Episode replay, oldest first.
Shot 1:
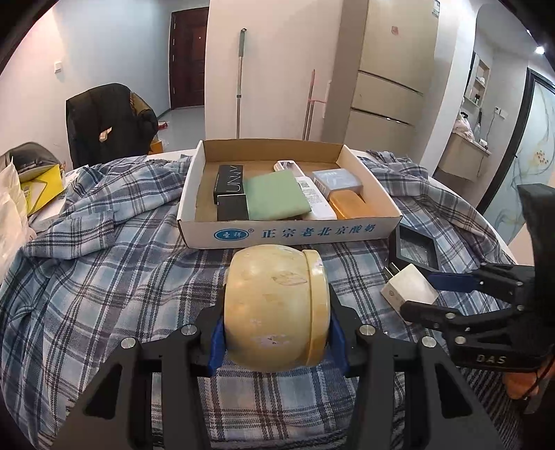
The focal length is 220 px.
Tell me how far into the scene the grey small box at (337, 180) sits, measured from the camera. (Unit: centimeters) ~29.0 centimetres.
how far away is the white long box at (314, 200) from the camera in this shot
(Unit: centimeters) ~25.4 centimetres.
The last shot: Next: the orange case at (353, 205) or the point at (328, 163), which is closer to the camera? The orange case at (353, 205).
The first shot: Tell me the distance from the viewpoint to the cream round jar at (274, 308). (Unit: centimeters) ~8.2 centimetres.
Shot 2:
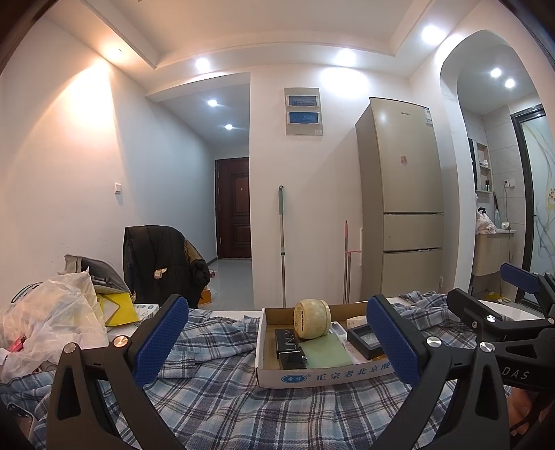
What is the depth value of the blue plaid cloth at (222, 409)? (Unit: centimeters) ~17.0 centimetres.
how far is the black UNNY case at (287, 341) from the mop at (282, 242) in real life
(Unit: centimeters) ~144.3 centimetres.
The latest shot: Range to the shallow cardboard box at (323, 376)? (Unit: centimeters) ~21.8 centimetres.
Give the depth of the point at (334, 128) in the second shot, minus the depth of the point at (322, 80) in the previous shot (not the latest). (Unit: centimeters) 37.2 centimetres.
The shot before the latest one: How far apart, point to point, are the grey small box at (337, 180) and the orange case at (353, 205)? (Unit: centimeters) ~5.2 centimetres.
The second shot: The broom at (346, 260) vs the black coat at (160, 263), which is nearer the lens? The black coat.
